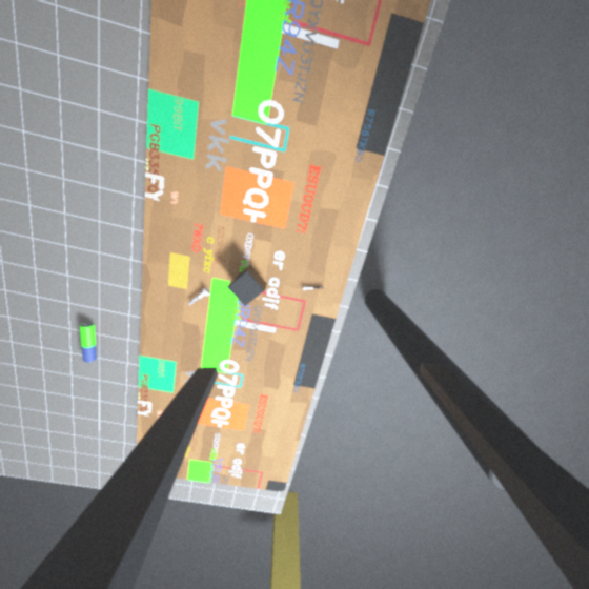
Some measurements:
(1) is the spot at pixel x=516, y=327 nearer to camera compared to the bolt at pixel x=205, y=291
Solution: no
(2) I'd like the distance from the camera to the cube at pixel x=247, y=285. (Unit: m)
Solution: roughly 0.292 m
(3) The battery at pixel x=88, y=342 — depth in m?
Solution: roughly 0.333 m
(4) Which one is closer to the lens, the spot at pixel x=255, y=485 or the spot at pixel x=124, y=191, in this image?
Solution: the spot at pixel x=124, y=191
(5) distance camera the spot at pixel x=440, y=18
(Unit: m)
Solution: roughly 0.244 m
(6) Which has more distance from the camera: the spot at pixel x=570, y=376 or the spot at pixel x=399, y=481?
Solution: the spot at pixel x=399, y=481
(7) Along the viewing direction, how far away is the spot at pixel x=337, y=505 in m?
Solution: roughly 1.520 m
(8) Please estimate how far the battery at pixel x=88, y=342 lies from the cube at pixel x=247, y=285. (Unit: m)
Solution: roughly 0.219 m
